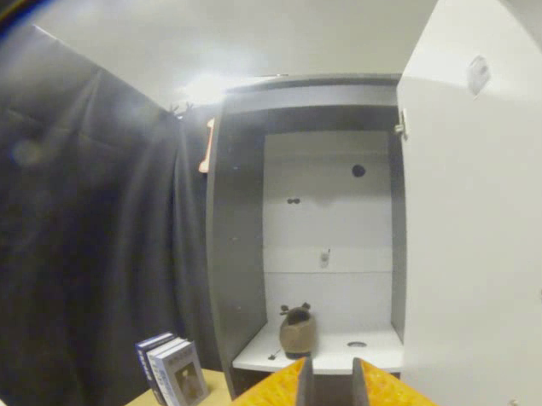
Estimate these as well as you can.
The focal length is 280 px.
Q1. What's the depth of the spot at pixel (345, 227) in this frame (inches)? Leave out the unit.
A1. 28.0

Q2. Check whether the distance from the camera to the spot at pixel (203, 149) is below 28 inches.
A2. No.

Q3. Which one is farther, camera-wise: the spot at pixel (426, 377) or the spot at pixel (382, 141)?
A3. spot at pixel (382, 141)

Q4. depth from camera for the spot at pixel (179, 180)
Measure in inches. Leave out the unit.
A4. 42.5

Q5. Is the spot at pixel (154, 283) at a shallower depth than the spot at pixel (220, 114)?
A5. No.

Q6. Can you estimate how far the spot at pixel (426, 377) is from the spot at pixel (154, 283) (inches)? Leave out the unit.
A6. 37.2

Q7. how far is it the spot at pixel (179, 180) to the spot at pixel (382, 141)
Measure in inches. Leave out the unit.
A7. 30.0

